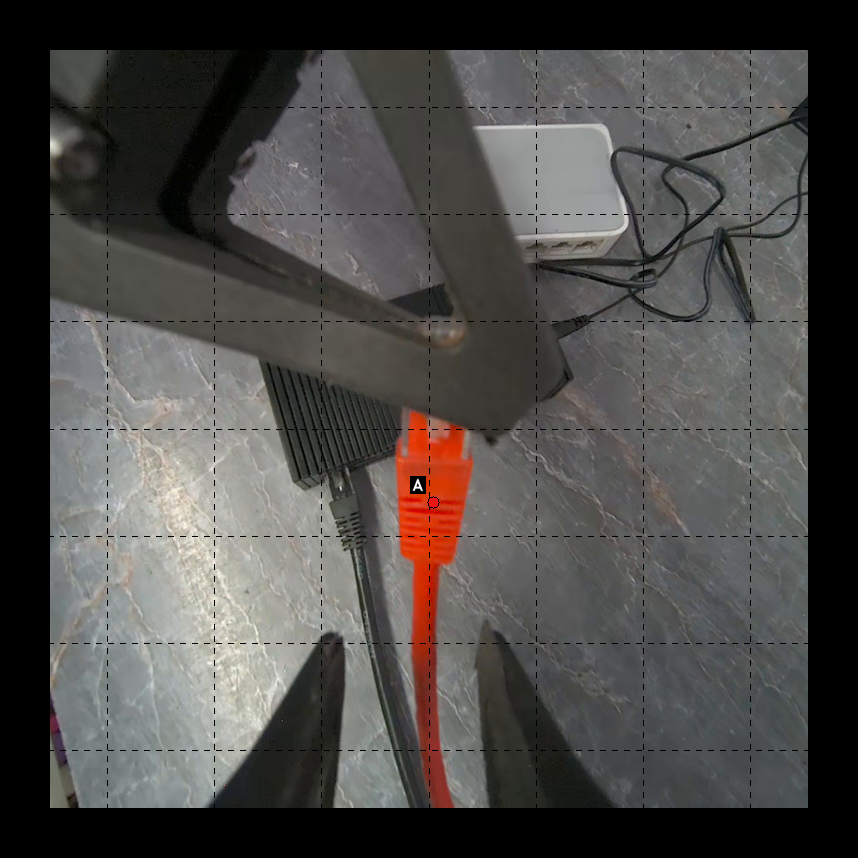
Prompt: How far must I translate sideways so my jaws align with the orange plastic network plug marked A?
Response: 0.5 centimeters to the right

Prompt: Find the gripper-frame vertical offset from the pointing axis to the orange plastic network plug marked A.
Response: 4.0 centimeters up

